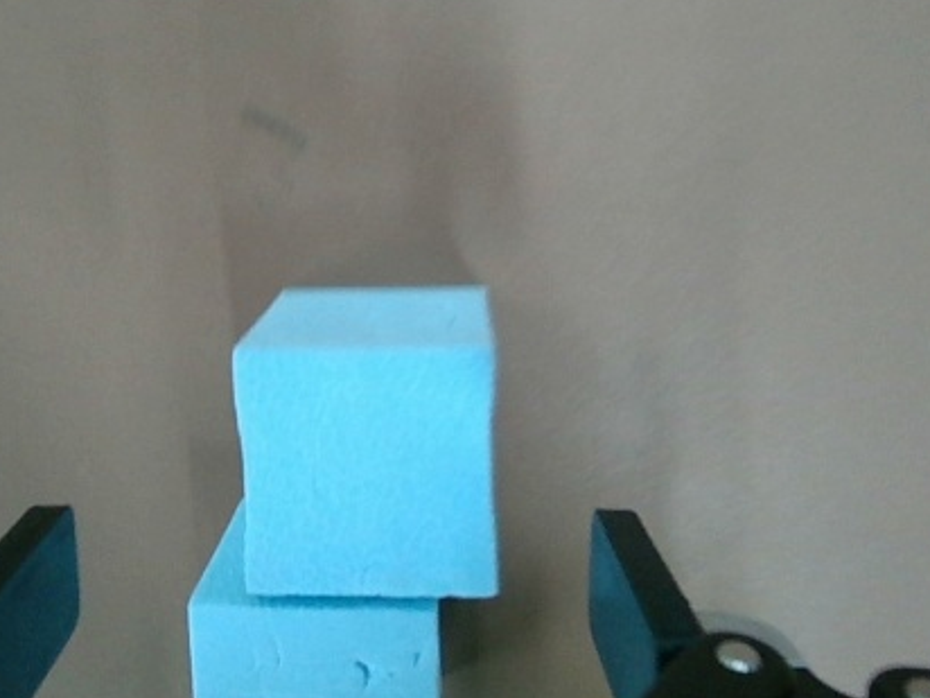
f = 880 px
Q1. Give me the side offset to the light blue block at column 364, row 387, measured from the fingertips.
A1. Something like 0.5 cm right.

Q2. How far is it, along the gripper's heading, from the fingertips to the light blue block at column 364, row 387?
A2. About 3.2 cm, forward only.

